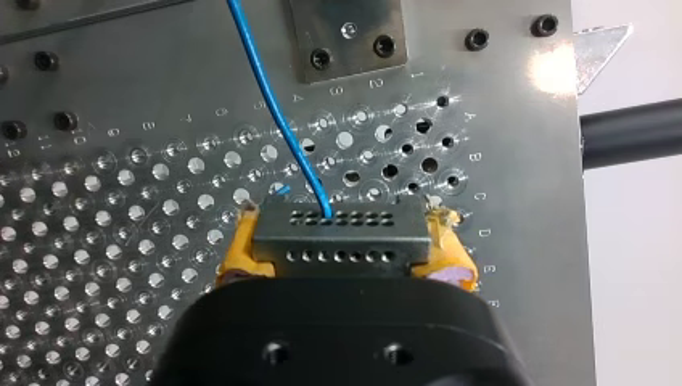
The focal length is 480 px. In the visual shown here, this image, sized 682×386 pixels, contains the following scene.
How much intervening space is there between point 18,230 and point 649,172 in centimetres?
35.9

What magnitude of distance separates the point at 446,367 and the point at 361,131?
0.18m

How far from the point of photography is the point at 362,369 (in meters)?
0.07

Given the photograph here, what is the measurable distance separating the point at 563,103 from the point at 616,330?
15.2cm

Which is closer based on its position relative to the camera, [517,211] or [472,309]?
[472,309]

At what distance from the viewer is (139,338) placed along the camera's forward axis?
0.29m

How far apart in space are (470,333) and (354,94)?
0.585 feet

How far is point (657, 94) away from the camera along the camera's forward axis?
0.827 ft

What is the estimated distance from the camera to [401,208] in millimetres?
126

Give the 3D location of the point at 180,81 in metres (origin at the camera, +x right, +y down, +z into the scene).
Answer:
(-0.081, -0.059, 0.246)

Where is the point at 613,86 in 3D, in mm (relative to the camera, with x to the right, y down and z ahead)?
(144, -59, 254)

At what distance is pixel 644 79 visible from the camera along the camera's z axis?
0.824 feet

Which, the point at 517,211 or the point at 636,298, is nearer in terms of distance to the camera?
the point at 517,211

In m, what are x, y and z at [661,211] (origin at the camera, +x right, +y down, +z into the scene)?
(0.184, 0.008, 0.276)

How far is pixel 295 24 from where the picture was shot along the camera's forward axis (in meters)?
0.23

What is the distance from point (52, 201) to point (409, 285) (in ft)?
0.83

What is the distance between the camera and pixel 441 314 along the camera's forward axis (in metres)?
0.08

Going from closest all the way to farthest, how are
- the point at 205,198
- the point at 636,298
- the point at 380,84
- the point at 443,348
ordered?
the point at 443,348
the point at 380,84
the point at 205,198
the point at 636,298

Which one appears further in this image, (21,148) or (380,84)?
(21,148)

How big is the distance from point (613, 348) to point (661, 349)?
0.088ft

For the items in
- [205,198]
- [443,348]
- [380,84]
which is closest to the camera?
[443,348]

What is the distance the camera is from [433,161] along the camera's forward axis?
0.797 ft

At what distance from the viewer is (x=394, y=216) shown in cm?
12.3
